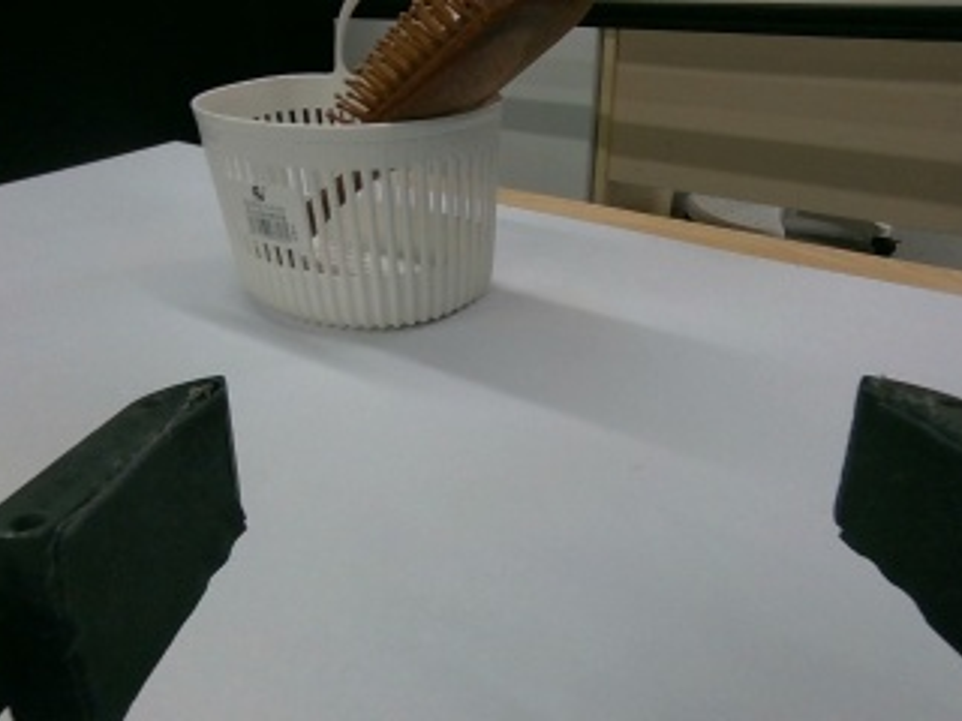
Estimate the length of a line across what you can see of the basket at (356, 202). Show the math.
True span ≈ 13.8 cm
Edges: (222, 205), (497, 131)
Span in the image = √((497 - 222)² + (205 - 131)²) = 285 px
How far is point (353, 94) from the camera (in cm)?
28.2
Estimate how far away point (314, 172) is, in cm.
28.0
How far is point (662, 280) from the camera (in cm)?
37.2
